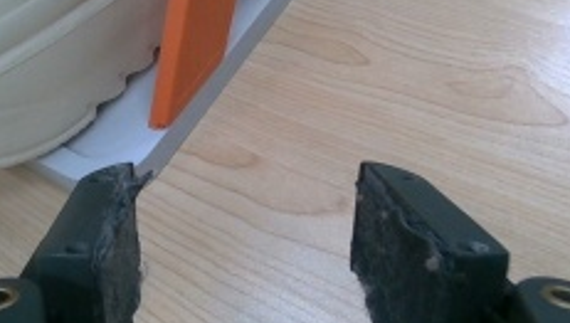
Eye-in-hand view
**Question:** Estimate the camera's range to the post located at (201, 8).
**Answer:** Depth: 16.8 cm.

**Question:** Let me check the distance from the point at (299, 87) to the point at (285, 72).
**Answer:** roughly 0.9 cm

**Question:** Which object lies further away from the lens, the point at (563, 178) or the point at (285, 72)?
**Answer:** The point at (285, 72) is more distant.

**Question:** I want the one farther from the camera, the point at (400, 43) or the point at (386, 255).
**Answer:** The farther one is the point at (400, 43).

